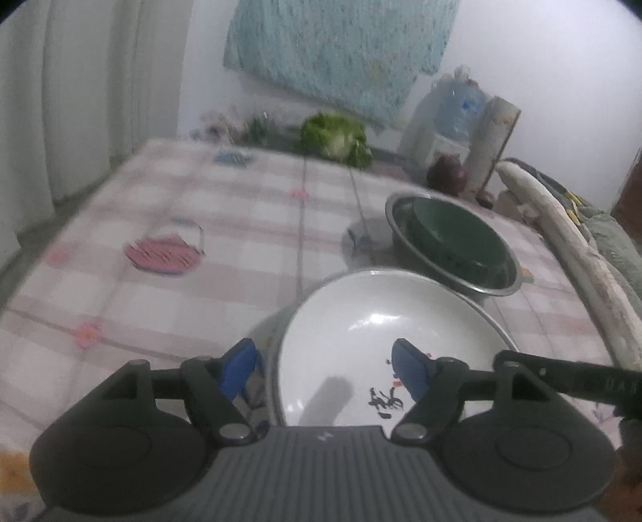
Input: Camera-to-pixel (72, 257) range? A rough figure will do.
Output: Around 20 cm.
Input: Judging from the image, how far is pixel (171, 310) from pixel (517, 57)? A rough figure will do.
Output: It's about 238 cm.
Input: From where this photo was taken, how far away is pixel (138, 169)? A rough figure will do.
Output: Close to 32 cm.
Input: Estimate how far from the lens pixel (263, 463) is. A rough figure will do.
Output: The camera is 5 cm from pixel (263, 463).
Input: Camera-to-pixel (171, 310) range? A rough figure will do.
Output: Somewhere near 20 cm.
Input: Estimate depth: pixel (517, 57). A rough figure will do.
Output: 134 cm from the camera.
Input: Please compare pixel (558, 226) and pixel (395, 155) and say which is nearer to the camera.
Output: Pixel (558, 226) is in front.
